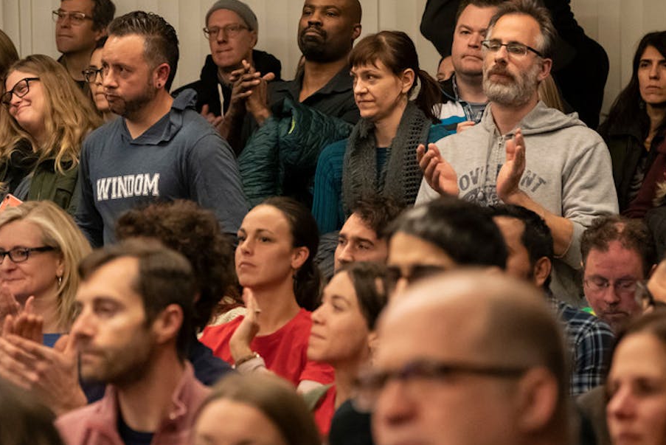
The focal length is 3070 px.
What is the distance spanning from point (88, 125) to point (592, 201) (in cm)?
266

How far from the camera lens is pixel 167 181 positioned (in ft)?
31.0

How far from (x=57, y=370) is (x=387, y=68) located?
11.1 ft

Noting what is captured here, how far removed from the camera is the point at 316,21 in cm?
1173

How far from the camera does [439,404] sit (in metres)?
3.45

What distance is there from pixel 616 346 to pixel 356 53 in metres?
5.15

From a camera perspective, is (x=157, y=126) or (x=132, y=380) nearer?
(x=132, y=380)

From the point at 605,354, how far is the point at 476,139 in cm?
206

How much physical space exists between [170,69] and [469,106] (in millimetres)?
1160

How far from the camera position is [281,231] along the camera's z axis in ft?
28.1

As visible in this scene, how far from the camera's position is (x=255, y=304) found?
839 centimetres

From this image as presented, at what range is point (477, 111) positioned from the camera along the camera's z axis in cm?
1047

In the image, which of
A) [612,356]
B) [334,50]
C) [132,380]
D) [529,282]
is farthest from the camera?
[334,50]

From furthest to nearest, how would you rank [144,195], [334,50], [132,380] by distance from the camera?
[334,50] > [144,195] > [132,380]

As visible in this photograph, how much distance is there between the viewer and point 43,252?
8.35 m

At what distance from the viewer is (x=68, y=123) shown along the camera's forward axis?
10.7 metres

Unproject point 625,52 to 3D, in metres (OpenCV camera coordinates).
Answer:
(1.21, -0.70, 12.75)

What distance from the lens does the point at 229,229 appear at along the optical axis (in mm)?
9290

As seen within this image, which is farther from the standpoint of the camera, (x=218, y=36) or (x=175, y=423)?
(x=218, y=36)

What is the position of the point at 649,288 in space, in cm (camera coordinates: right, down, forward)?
(65, 14, 632)

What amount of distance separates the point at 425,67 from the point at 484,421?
9.83 metres

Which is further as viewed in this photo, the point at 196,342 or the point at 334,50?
the point at 334,50

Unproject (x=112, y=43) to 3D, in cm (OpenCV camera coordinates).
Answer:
(-71, -57, 989)
